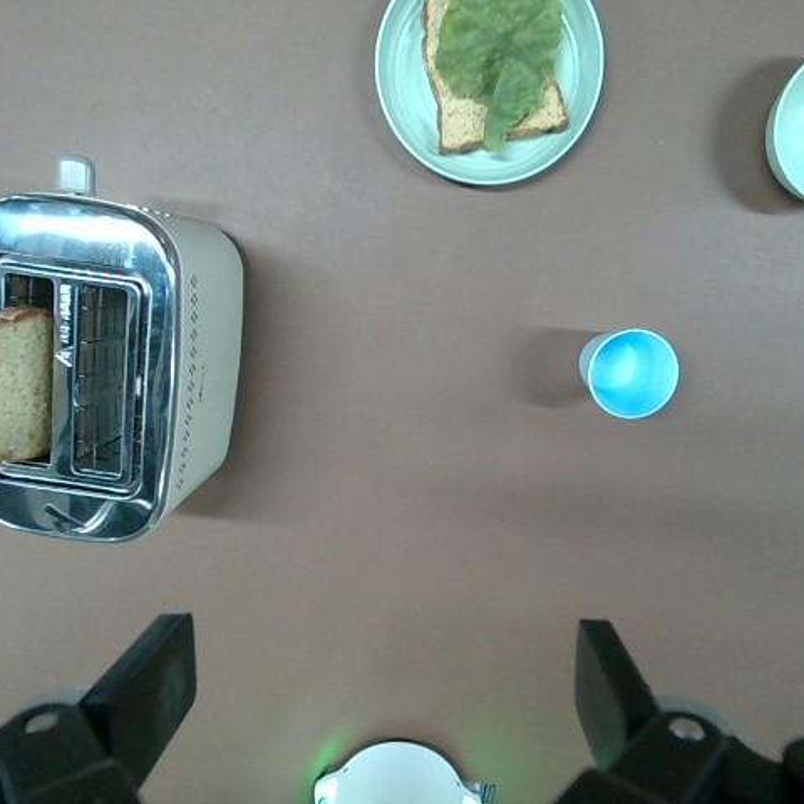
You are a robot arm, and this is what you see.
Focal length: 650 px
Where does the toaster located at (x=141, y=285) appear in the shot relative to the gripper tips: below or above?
Above.
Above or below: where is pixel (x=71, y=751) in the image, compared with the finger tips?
Below.
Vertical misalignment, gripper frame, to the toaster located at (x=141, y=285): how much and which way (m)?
0.123 m up.
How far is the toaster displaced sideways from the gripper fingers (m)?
0.188 m to the left.
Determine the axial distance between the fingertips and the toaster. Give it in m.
0.295 m.
